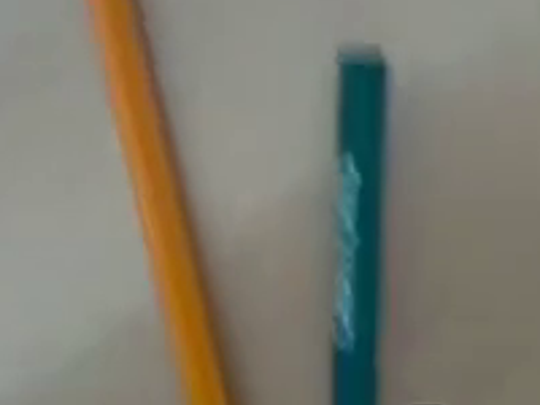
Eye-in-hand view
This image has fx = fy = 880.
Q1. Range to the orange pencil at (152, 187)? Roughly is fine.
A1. Around 16cm.

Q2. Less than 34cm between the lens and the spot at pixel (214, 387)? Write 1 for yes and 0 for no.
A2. 1

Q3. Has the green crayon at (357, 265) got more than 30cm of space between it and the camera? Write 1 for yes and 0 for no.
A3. 0

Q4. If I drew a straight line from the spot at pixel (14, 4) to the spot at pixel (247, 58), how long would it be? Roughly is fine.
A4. Around 4cm.

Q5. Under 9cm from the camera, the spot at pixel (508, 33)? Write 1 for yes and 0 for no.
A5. 0

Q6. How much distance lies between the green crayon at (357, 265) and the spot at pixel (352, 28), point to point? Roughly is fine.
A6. Around 4cm.

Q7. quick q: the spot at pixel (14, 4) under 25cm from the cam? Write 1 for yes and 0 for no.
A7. 1

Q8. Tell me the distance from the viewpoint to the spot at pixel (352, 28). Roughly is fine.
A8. Around 16cm.

